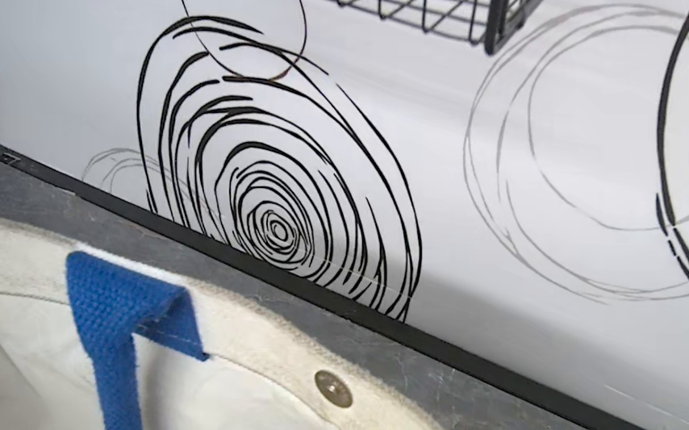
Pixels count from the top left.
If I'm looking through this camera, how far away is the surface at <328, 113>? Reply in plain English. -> Seen from the camera, the surface at <328, 113> lies at a depth of 45.2 cm.
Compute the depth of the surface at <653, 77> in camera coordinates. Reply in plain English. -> From the viewpoint of this photo, the surface at <653, 77> is 30.0 cm away.
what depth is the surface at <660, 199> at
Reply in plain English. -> The surface at <660, 199> has a depth from the camera of 32.5 cm.
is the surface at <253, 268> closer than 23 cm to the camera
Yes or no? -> no
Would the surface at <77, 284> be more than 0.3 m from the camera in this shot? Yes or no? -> no
